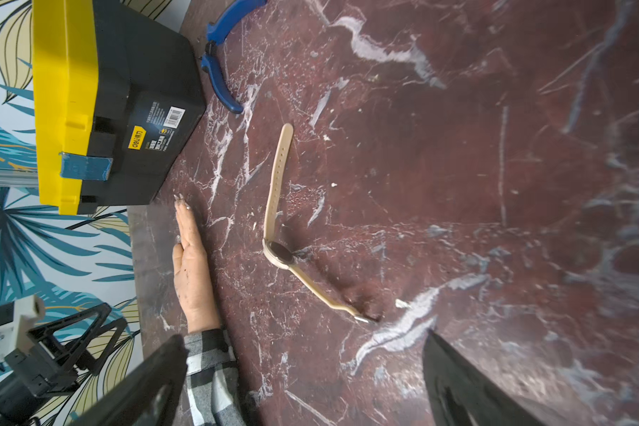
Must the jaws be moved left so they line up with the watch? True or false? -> True
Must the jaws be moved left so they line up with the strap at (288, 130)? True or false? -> True
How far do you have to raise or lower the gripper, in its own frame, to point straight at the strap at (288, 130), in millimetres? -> Shift 47 millimeters up.
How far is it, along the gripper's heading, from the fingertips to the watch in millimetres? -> 116 millimeters from the fingertips.
